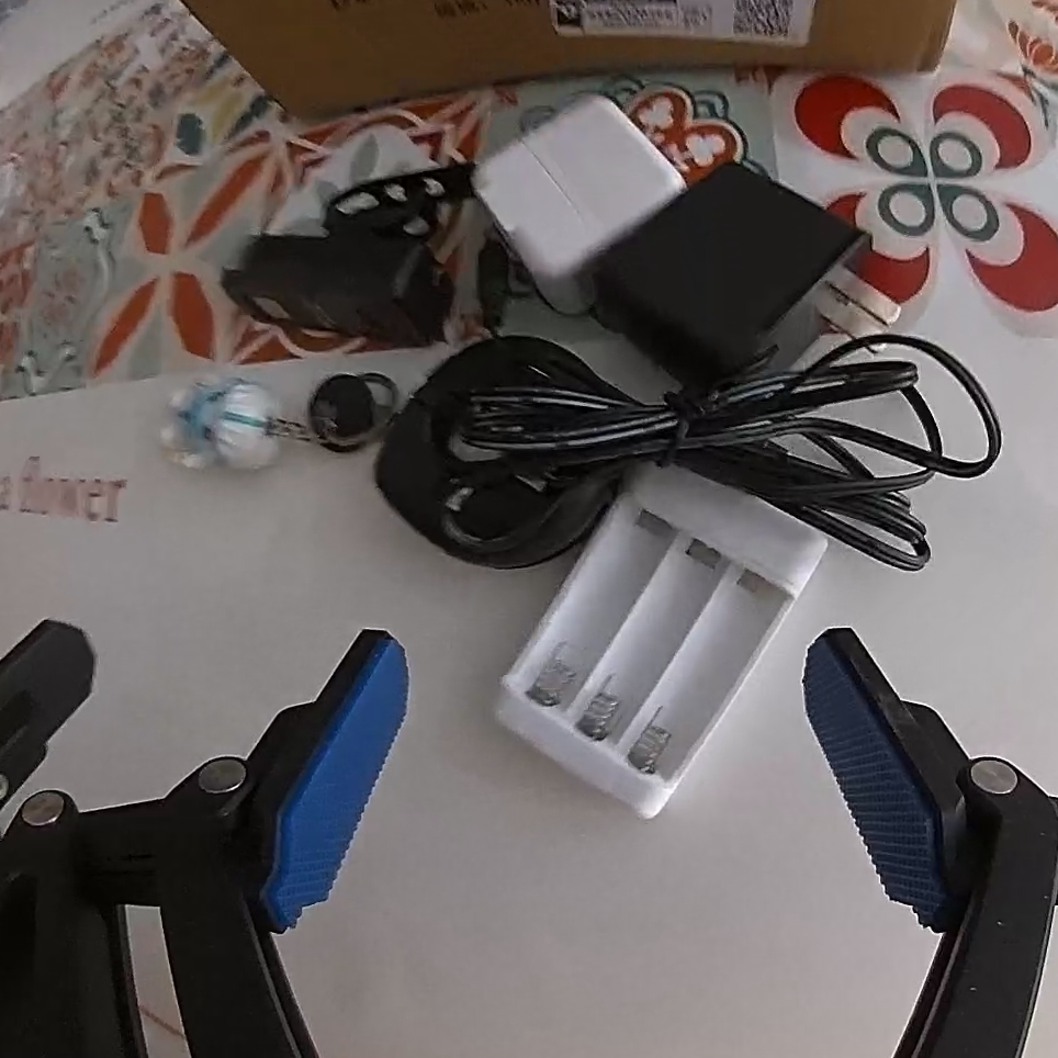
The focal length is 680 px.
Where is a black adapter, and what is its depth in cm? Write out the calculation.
Pixel: (717, 276)
Opposite edges: (637, 228), (815, 332)
Size in the image = √((815 − 637)² + (332 − 228)²) = 206 px
Physical size ≈ 4.6 cm
Depth = focal length × physical size ÷ size in the image = 680 × 4.6 ÷ 206 = 15.2 cm
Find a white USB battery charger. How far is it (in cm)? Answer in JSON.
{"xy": [577, 182], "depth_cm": 15.6}
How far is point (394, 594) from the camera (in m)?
0.174
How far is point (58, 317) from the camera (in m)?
0.243
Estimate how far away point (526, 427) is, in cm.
13.5
